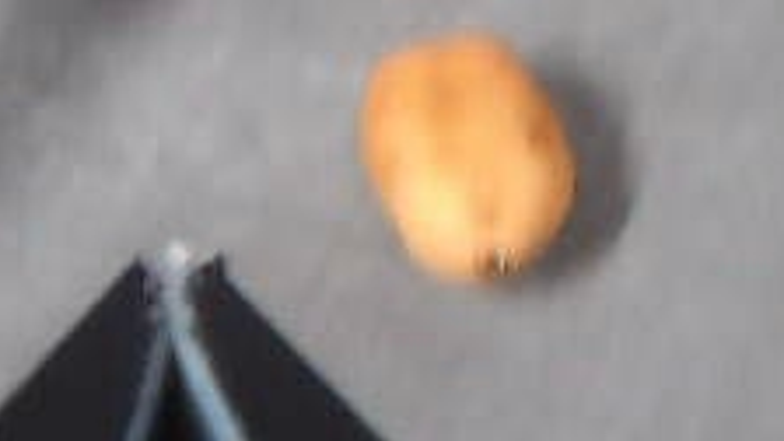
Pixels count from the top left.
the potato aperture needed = 65 mm
